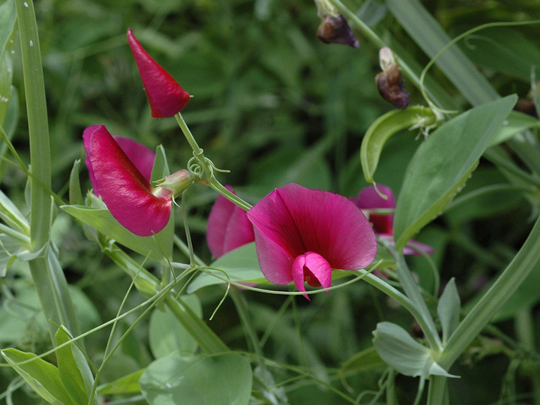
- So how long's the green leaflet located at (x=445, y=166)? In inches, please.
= 2.0
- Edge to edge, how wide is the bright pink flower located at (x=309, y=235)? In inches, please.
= 1.1
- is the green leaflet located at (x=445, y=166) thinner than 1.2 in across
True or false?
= true
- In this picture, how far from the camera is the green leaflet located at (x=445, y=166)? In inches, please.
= 9.2
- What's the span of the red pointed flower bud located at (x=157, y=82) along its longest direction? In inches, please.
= 0.9
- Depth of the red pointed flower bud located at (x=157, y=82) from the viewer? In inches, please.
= 7.4
